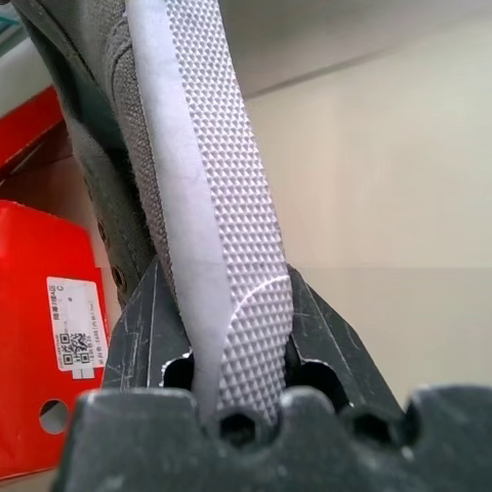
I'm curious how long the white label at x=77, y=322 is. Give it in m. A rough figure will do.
It comes to about 0.06m.

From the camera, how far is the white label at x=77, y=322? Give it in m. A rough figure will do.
I'd estimate 0.24m.

